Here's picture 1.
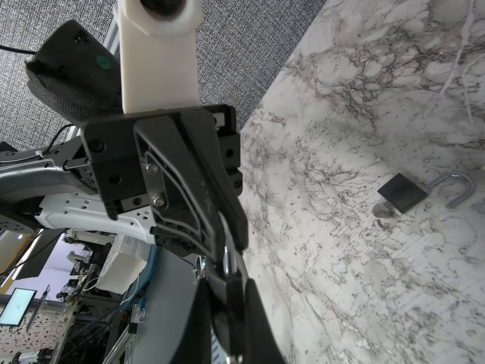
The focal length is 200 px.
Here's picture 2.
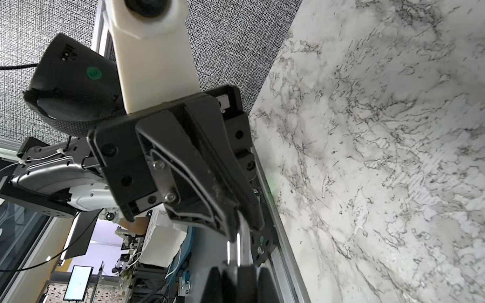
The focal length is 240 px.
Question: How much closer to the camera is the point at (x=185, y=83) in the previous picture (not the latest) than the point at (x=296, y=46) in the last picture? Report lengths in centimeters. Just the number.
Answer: 36.8

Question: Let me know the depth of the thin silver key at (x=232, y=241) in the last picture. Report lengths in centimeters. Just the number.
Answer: 9.0

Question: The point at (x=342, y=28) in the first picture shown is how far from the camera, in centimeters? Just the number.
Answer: 42.1

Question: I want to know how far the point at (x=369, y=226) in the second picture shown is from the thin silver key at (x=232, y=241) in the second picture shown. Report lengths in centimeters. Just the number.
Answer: 20.4

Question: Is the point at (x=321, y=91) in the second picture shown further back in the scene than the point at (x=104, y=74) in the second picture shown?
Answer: yes

